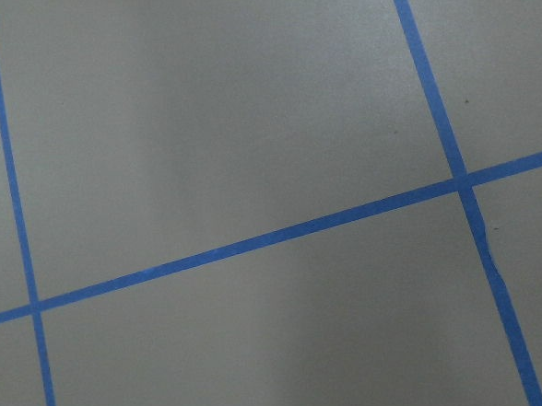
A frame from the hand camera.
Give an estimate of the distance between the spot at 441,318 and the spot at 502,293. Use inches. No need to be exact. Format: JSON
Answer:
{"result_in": 2}
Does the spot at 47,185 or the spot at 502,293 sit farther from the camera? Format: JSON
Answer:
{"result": "spot at 47,185"}
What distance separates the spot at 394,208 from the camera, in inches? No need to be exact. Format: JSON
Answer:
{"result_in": 13}
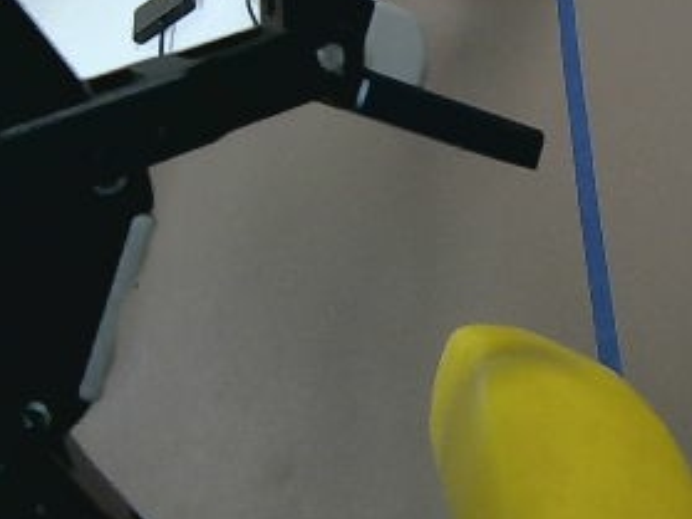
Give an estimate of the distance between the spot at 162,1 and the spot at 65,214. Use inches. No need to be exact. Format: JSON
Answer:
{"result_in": 40}
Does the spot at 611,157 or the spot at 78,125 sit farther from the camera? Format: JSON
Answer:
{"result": "spot at 611,157"}
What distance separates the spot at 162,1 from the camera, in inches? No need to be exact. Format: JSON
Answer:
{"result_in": 45}
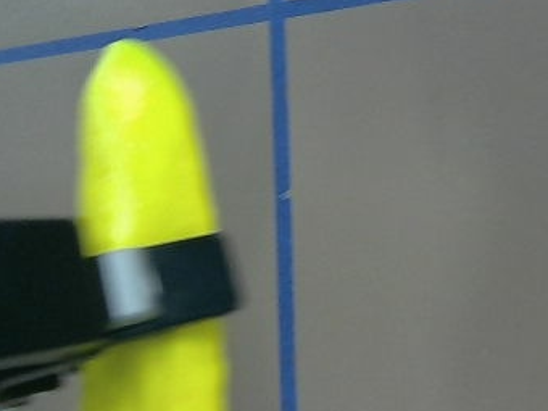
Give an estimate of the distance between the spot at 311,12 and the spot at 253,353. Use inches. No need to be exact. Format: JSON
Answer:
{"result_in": 8}
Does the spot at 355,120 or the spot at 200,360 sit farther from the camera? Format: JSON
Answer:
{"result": "spot at 355,120"}
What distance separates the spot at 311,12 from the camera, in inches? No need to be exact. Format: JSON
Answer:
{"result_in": 16}
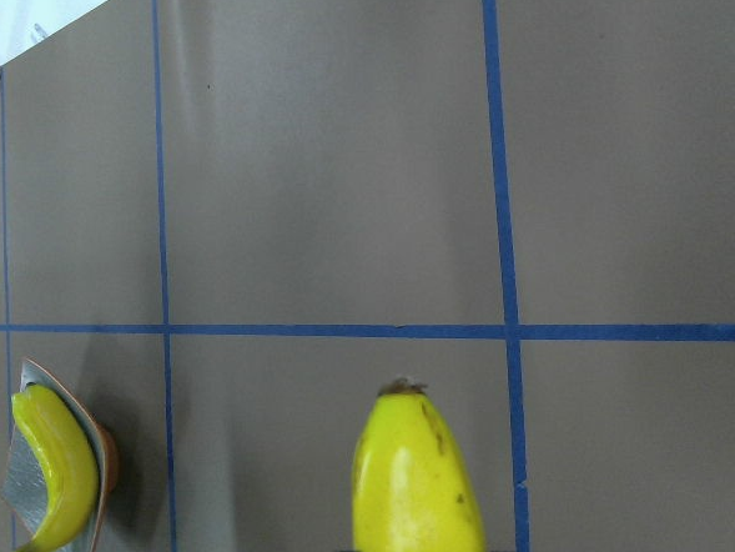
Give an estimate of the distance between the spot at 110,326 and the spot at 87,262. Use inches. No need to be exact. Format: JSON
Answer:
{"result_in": 4}
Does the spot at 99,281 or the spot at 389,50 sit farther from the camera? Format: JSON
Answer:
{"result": "spot at 99,281"}
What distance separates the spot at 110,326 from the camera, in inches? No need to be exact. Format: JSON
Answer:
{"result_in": 28}
